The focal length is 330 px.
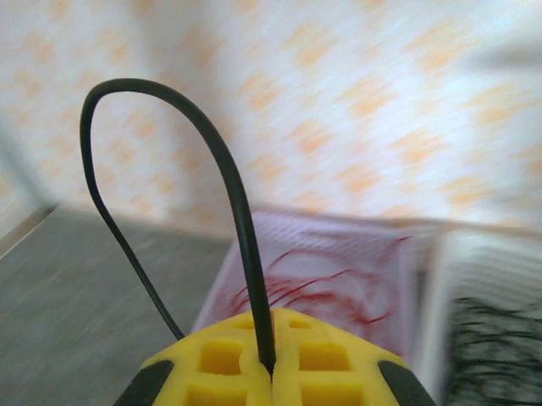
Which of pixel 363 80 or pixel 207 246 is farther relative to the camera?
pixel 207 246

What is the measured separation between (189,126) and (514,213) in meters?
0.485

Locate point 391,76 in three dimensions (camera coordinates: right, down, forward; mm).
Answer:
(136, -144, 382)

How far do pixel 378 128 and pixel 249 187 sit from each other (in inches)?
9.22

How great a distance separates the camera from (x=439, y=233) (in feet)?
1.639

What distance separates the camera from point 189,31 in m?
0.424

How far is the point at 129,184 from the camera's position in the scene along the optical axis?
66.0 cm

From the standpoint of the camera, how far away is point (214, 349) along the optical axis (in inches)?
2.77

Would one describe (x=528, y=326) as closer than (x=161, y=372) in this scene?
No

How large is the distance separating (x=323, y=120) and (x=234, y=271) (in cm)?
25.4

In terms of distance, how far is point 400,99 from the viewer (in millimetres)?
396

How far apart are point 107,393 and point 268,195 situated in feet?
1.189

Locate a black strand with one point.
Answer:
(238,194)

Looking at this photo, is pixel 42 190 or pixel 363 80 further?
pixel 42 190

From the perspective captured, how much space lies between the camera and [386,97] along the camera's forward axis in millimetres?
399

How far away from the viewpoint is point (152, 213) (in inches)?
27.28

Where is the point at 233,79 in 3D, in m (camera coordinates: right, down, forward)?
(-0.056, -0.164, 0.447)

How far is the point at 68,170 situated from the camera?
2.285 feet
